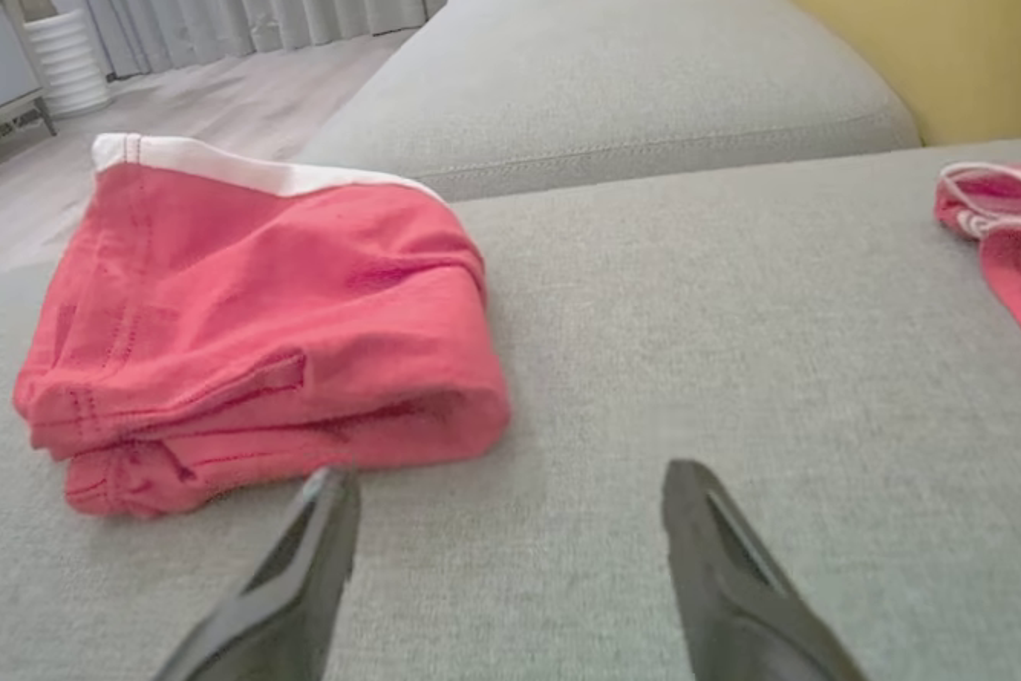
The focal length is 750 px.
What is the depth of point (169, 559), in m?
0.220
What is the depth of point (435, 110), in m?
0.690
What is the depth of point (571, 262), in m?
0.324
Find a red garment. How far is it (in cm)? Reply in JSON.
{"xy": [271, 384], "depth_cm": 21.1}
